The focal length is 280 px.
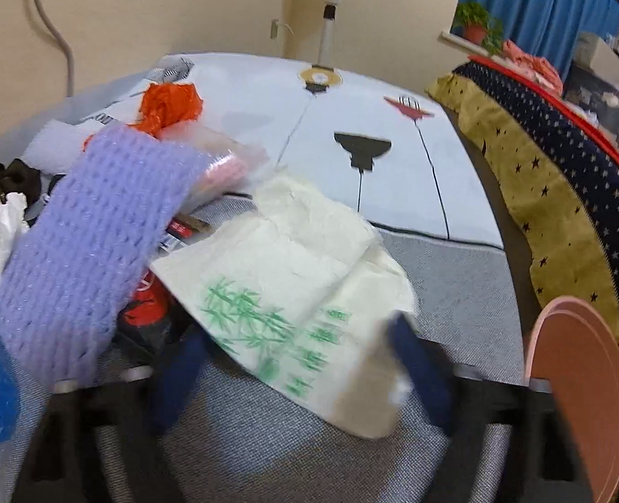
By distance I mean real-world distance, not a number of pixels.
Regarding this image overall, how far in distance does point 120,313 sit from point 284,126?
0.220m

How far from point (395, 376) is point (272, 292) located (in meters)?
0.067

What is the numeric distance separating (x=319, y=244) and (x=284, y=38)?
1364mm

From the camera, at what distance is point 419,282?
0.152 meters

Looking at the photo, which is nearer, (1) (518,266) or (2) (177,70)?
(2) (177,70)

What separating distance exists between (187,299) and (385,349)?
0.087 metres

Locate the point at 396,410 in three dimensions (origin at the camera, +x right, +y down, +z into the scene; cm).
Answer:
(3.9, 7.1, 10.5)

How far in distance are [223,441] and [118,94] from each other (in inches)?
17.34

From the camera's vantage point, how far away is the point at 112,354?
100mm

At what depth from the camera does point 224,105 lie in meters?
0.272

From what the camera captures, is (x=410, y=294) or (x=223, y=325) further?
(x=410, y=294)

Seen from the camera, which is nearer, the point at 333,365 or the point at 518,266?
the point at 333,365

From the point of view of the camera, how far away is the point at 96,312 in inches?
3.44

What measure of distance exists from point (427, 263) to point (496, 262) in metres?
0.064

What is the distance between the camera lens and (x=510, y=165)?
1.469 feet

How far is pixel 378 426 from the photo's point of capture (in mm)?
100

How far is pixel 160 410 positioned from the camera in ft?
0.197

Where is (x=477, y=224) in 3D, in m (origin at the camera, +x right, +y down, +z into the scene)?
(0.134, -0.021, 0.192)

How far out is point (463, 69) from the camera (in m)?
0.699

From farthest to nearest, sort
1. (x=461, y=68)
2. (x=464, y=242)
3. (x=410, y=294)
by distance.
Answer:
(x=461, y=68)
(x=464, y=242)
(x=410, y=294)

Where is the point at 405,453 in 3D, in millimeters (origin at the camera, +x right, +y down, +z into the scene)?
(43, 88, 92)

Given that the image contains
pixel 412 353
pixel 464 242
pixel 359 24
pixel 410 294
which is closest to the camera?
pixel 412 353

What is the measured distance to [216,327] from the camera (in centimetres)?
9.6
